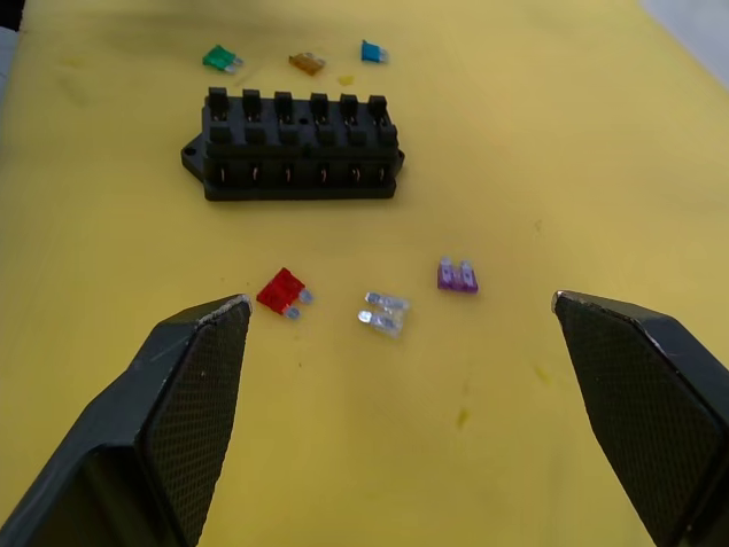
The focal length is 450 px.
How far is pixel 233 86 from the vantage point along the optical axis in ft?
0.860

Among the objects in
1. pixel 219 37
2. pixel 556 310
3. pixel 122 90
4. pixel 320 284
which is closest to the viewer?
pixel 556 310

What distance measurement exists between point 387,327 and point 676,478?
0.128m

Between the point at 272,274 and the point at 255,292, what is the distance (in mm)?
12

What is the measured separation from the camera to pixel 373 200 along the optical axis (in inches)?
9.13

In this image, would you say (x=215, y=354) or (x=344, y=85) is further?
(x=344, y=85)

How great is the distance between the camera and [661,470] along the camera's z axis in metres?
0.069

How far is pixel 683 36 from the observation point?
40.7cm

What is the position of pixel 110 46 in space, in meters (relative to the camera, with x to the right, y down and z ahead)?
(-0.151, -0.135, 0.263)

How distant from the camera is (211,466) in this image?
0.077m

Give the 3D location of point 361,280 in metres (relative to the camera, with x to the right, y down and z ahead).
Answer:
(-0.002, 0.003, 0.202)

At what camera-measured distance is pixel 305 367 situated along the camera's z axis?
0.575 ft

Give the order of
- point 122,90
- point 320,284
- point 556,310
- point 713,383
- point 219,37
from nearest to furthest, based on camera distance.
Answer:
1. point 713,383
2. point 556,310
3. point 320,284
4. point 122,90
5. point 219,37

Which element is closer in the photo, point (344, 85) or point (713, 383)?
point (713, 383)

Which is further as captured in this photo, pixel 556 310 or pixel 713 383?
pixel 556 310

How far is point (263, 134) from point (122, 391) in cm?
15.8

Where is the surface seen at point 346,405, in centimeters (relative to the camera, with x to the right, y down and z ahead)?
(-0.7, 5.0, 17.0)

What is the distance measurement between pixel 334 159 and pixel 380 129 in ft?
0.087

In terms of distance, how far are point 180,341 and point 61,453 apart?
0.82 inches

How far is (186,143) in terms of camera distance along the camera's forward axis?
0.230 m

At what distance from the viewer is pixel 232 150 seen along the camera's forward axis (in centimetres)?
19.8

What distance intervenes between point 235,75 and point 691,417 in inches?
10.95

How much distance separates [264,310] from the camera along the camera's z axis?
0.609ft
